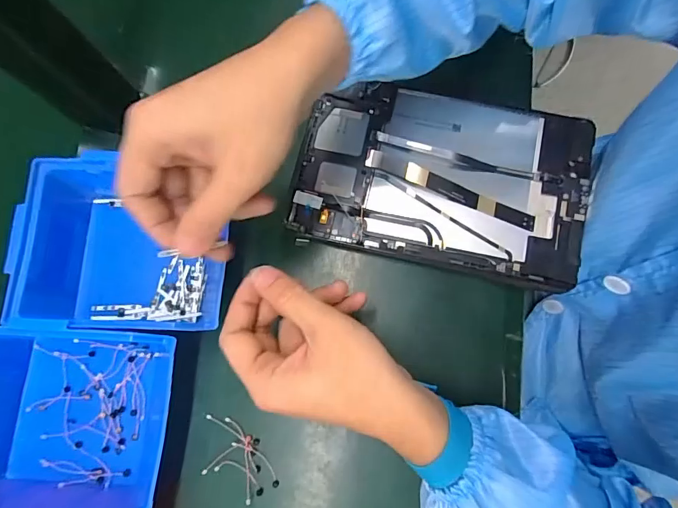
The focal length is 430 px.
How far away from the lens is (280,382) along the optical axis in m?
0.250

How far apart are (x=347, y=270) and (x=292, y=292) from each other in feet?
0.348

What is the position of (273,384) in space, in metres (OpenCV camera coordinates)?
(-0.037, 0.075, 0.251)

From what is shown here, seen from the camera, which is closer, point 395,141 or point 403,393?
point 403,393

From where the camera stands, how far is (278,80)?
0.778 ft

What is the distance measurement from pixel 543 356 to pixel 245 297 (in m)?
0.321

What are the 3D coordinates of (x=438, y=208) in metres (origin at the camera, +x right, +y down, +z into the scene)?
(0.084, -0.038, 0.349)

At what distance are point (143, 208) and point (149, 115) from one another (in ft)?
0.175

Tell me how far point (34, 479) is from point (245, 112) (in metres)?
0.318

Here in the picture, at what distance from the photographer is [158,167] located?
247mm

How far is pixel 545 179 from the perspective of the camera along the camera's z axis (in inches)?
13.47

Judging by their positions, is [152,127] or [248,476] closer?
[152,127]

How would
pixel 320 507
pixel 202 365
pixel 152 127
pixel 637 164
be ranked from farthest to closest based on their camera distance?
1. pixel 202 365
2. pixel 320 507
3. pixel 637 164
4. pixel 152 127

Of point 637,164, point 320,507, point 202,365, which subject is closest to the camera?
point 637,164

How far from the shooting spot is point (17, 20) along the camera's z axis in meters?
0.275

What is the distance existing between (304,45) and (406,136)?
0.477 ft

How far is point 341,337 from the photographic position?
247 millimetres

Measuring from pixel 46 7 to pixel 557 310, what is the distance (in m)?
0.469

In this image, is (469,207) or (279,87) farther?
(469,207)

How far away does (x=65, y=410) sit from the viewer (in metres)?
0.349

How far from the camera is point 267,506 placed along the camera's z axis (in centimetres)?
32.6

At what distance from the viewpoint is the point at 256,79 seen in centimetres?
23.6

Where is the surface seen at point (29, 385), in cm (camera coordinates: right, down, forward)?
(-23.7, 10.2, 35.5)
